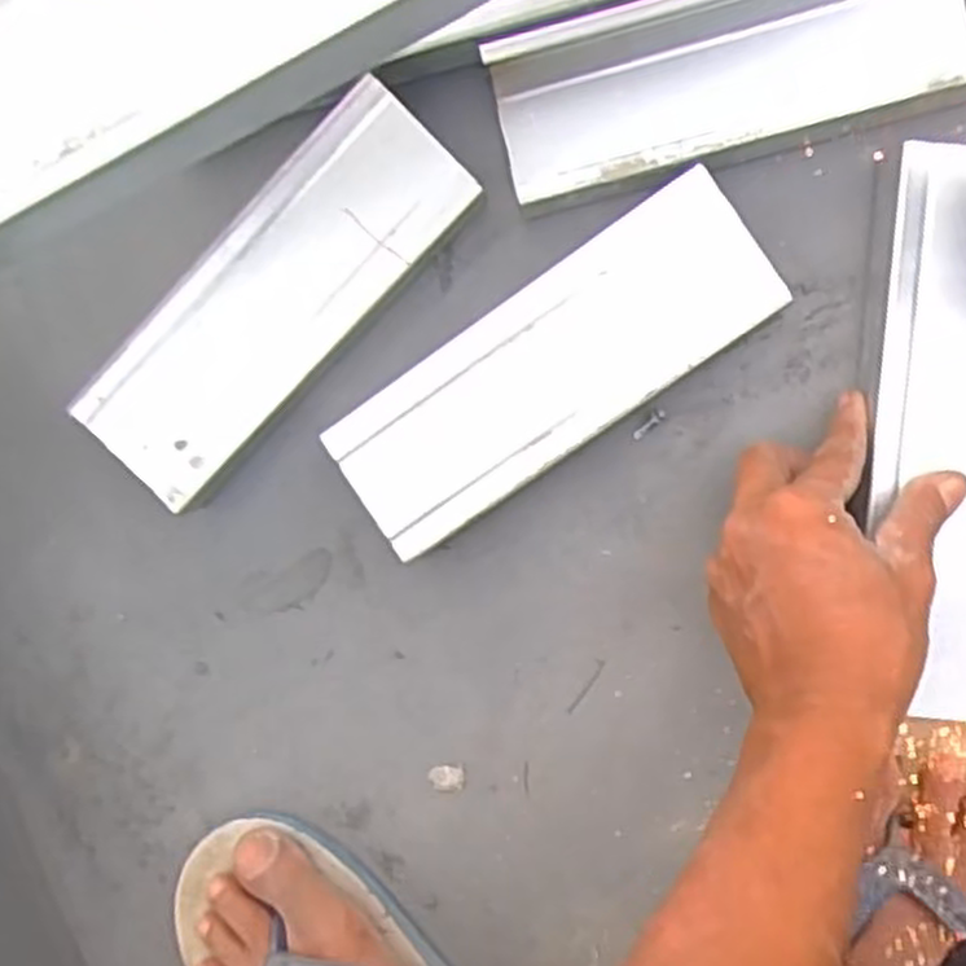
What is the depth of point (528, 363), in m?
0.441
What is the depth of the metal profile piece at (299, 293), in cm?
47.3
